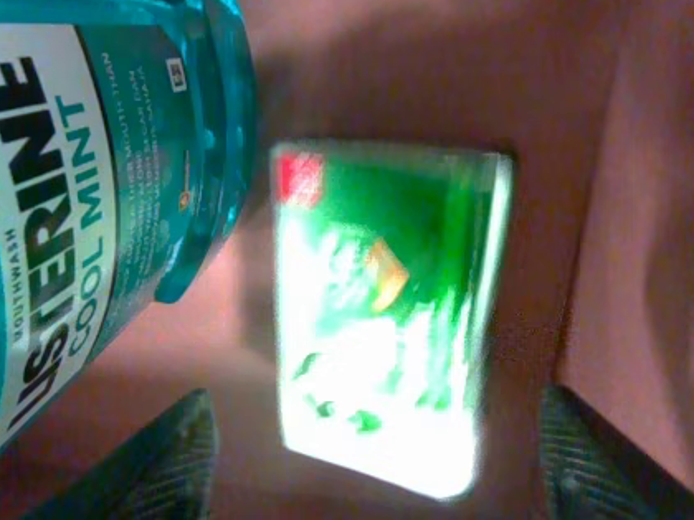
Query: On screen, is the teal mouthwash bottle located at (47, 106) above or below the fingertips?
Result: In the frame, the teal mouthwash bottle located at (47, 106) is above the fingertips.
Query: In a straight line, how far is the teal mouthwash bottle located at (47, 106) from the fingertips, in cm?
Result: Looks like 6.9 centimeters.
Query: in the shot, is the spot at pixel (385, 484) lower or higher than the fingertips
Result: In the shot, the spot at pixel (385, 484) appears lower than the fingertips.
